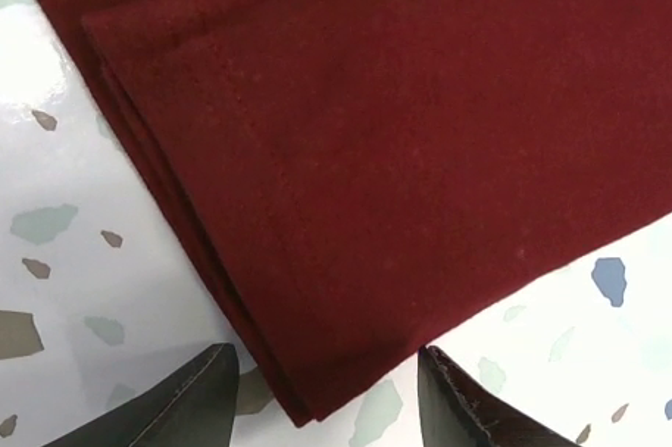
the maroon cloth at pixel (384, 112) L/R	right
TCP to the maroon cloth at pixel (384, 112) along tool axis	1.7 inches
